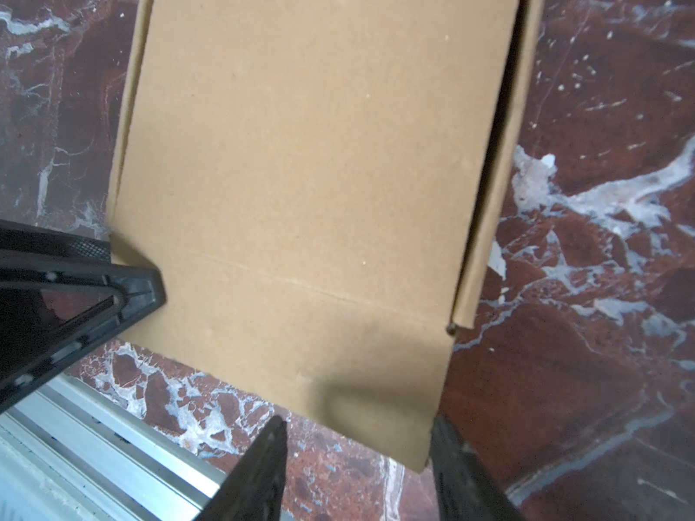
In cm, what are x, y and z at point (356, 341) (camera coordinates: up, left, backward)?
(-2.6, -0.3, -10.0)

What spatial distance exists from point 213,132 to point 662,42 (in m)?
0.177

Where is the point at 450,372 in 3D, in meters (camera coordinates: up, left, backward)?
(-0.047, -0.046, -0.130)

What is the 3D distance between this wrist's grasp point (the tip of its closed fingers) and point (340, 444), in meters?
0.062

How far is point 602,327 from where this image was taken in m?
0.113

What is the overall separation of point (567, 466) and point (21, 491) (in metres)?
0.355

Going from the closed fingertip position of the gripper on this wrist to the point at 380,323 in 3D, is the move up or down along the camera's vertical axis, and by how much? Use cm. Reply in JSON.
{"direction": "up", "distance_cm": 3.1}

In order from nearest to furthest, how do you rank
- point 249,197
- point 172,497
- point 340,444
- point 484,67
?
point 484,67 < point 249,197 < point 340,444 < point 172,497

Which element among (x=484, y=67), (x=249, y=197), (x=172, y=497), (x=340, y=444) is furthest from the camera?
(x=172, y=497)

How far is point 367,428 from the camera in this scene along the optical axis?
99 millimetres

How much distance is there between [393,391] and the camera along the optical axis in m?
0.096

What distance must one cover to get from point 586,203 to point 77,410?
324 mm

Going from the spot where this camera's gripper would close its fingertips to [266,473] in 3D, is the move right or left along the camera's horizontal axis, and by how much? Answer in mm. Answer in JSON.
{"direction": "left", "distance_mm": 21}

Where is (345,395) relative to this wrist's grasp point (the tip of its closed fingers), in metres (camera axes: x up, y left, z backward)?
(0.007, 0.002, -0.008)

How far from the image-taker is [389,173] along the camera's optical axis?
96 mm

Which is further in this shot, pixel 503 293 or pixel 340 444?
pixel 340 444

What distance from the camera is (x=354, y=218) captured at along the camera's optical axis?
99 mm

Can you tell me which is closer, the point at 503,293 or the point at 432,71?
the point at 432,71

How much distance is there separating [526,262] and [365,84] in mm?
93

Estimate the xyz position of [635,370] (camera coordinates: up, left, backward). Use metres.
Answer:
(-0.040, -0.110, -0.109)

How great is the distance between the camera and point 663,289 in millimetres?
107

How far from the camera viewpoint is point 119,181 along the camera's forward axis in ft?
0.441

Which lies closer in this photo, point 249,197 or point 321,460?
point 249,197

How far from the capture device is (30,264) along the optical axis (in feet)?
0.331

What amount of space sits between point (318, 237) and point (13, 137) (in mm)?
313

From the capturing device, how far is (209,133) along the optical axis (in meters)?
0.119

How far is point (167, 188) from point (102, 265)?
1.44 inches
